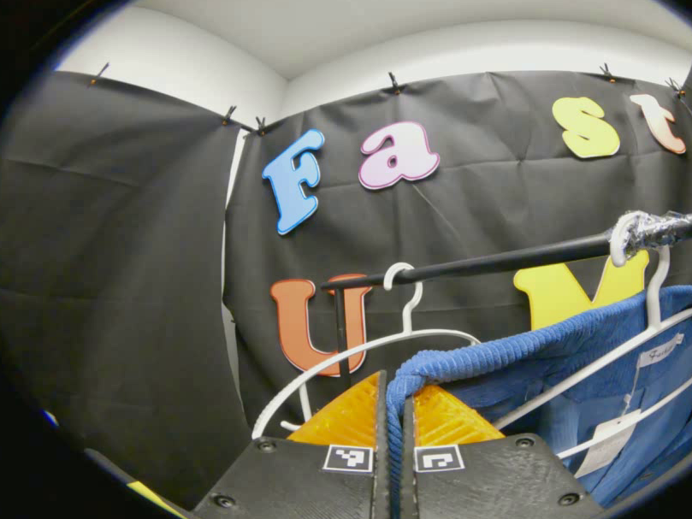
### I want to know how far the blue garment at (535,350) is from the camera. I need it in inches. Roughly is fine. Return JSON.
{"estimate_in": 5}

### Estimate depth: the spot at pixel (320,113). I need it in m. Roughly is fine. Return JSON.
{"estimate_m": 0.79}

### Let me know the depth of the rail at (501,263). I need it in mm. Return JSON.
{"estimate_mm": 185}

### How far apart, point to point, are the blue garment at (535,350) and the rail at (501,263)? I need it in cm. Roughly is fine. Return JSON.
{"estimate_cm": 9}

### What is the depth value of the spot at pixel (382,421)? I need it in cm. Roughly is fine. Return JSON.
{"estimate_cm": 9}

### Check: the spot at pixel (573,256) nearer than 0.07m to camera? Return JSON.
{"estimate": false}

